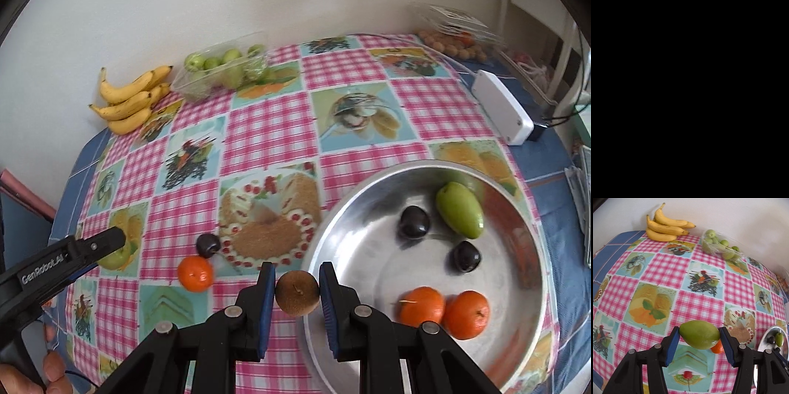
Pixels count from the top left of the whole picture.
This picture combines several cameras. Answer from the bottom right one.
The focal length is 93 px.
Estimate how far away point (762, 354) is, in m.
0.059
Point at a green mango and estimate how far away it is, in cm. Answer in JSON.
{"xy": [699, 334], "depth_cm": 9.8}
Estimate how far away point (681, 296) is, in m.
0.226
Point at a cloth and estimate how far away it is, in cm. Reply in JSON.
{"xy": [697, 291], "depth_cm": 24.1}
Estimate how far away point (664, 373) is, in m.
0.145
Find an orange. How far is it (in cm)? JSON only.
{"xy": [717, 347], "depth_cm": 16.7}
